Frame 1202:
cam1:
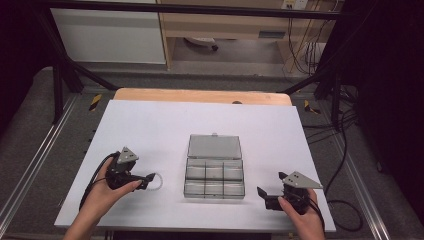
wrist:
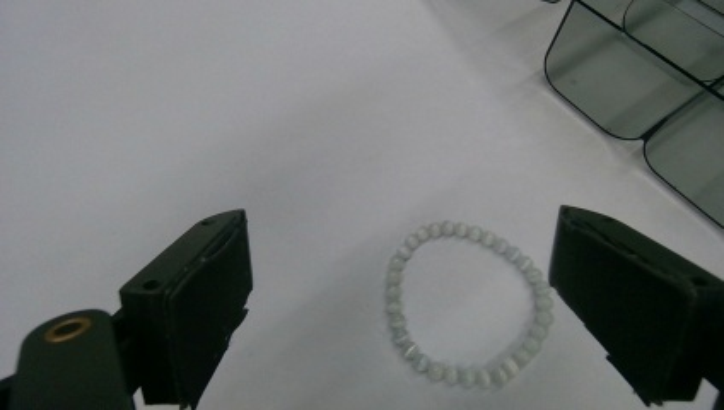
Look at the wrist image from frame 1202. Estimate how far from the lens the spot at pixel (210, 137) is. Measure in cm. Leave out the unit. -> 18.0
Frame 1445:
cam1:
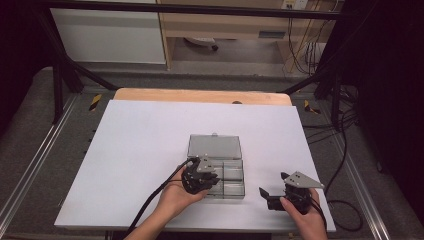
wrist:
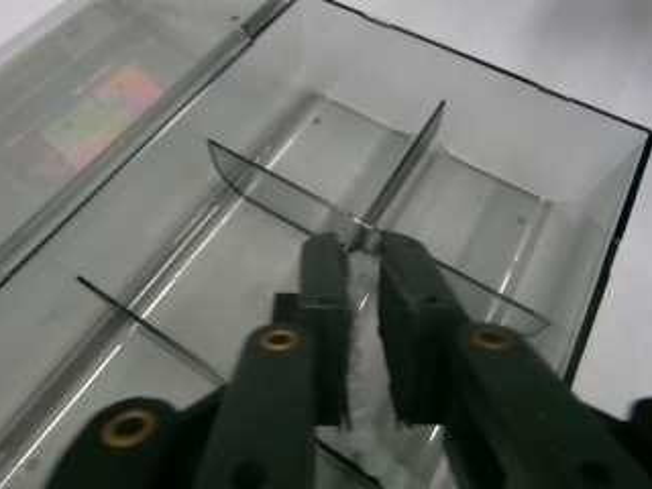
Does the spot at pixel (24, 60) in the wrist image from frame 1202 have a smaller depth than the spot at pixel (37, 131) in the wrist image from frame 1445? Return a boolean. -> false
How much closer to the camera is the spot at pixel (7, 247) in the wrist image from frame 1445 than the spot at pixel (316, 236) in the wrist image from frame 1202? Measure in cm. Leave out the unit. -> 5.3
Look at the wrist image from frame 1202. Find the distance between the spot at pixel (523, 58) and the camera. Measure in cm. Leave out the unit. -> 20.0
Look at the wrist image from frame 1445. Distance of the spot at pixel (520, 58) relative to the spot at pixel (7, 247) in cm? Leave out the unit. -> 21.4
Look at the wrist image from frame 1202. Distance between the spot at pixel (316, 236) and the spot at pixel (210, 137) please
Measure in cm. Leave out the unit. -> 7.5
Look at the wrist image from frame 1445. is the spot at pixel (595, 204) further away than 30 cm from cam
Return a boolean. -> false
